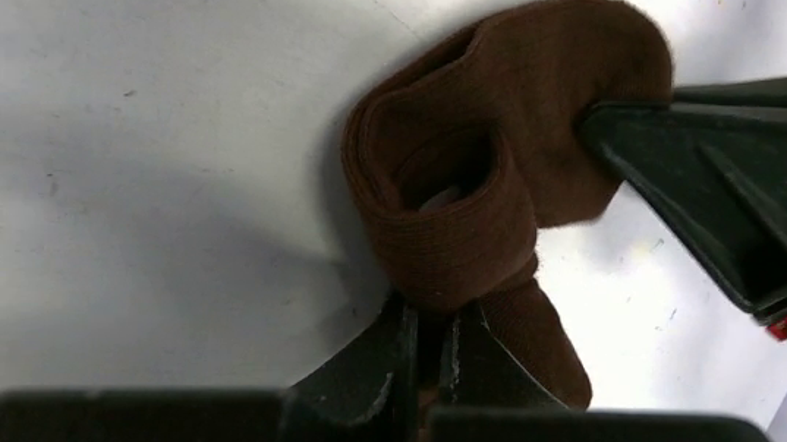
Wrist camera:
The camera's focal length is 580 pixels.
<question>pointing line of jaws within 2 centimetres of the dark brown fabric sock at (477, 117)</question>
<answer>No.</answer>
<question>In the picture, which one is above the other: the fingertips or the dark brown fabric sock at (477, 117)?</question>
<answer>The dark brown fabric sock at (477, 117).</answer>
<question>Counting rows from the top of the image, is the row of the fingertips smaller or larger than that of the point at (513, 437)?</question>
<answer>Smaller.</answer>
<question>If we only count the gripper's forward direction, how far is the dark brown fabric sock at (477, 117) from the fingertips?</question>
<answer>~3.0 centimetres.</answer>
